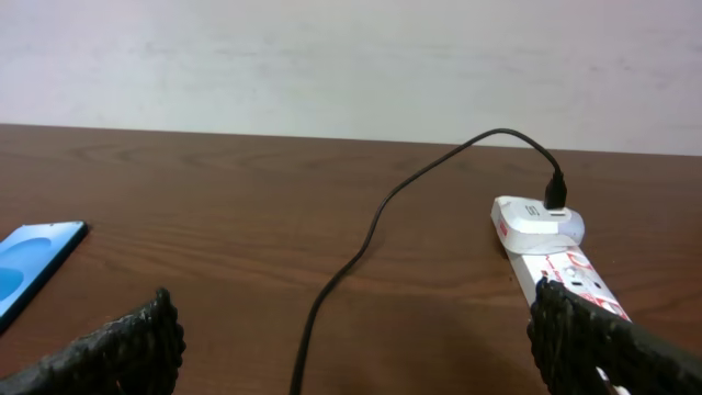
How close are the fingertips to the phone, distance-wise? Use inches. Tell me briefly. The gap is 16.3 inches.
